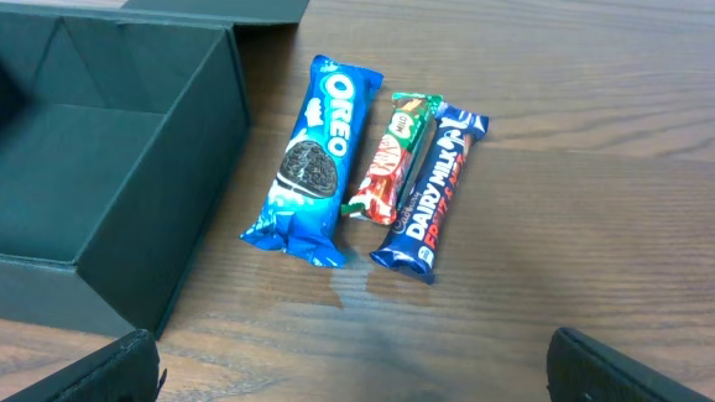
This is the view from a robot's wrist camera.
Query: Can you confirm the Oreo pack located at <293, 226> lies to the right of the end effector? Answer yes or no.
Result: no
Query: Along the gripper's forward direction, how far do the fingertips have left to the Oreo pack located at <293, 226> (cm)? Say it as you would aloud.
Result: twelve centimetres
